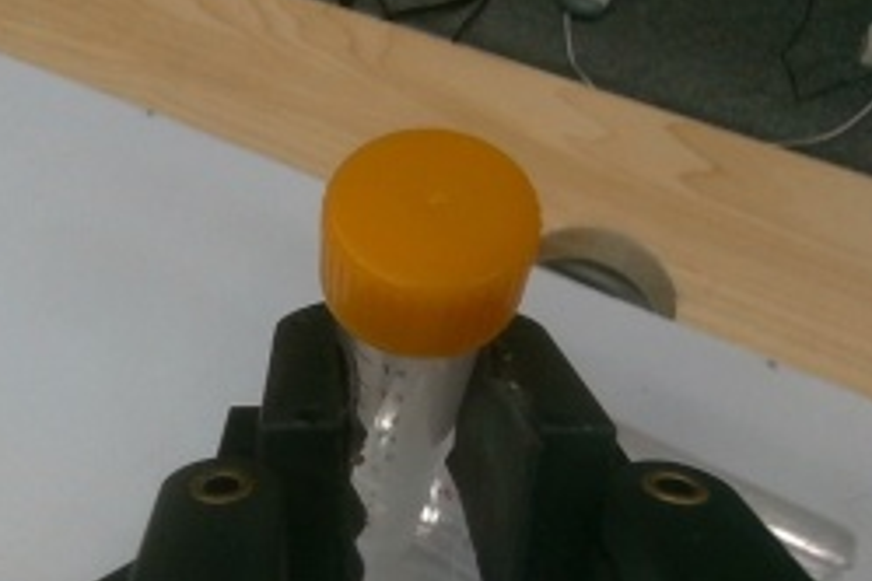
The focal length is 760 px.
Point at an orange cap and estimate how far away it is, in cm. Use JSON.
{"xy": [428, 236], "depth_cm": 5.7}
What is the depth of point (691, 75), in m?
1.122
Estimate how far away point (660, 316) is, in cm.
20.5
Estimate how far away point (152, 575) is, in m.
0.059
